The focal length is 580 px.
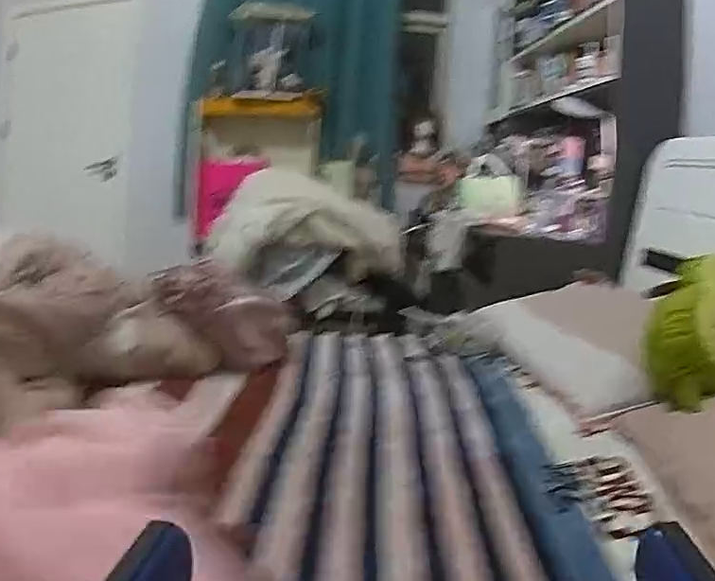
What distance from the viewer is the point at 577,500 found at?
71.4 centimetres

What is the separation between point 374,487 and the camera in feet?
2.46

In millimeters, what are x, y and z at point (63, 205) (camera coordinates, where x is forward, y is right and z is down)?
(3058, -1715, -533)

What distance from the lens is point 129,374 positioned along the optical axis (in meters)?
1.04

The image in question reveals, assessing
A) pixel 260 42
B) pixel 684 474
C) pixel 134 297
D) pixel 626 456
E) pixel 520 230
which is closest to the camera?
pixel 684 474

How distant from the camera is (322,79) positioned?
9.629 feet

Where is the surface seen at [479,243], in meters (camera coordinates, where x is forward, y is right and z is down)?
(1.807, 0.385, -0.152)

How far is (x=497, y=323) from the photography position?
141.2 centimetres

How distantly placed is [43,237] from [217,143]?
1876 millimetres

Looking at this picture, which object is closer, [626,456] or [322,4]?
[626,456]

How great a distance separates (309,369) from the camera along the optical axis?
47.90 inches

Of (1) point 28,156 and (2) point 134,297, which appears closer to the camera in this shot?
(2) point 134,297

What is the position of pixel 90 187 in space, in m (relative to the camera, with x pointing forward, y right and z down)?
(3.056, -1.538, -0.621)

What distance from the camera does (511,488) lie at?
753 mm

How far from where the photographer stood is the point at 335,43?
9.544ft

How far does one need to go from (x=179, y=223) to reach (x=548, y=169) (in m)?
1.97

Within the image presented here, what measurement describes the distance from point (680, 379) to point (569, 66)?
1.53m

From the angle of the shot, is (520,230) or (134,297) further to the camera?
(520,230)

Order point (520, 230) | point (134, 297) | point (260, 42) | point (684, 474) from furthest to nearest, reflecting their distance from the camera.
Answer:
point (260, 42)
point (520, 230)
point (134, 297)
point (684, 474)

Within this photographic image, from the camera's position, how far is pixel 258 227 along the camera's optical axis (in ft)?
6.17

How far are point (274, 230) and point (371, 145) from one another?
129.7cm

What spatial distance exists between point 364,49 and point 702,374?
102.30 inches

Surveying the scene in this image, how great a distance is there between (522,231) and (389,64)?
5.391ft
